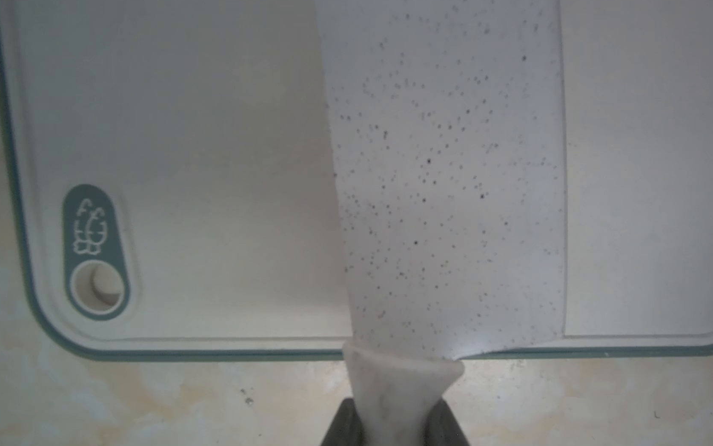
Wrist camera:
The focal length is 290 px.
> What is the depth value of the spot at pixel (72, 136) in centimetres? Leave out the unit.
15.2
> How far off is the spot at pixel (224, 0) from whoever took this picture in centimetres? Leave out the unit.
14.4
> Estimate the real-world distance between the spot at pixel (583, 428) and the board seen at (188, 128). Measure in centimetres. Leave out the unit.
26.9
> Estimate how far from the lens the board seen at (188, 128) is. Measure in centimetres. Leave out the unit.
14.9
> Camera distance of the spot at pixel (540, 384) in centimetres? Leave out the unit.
15.5
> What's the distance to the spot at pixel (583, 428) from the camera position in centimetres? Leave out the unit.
15.6
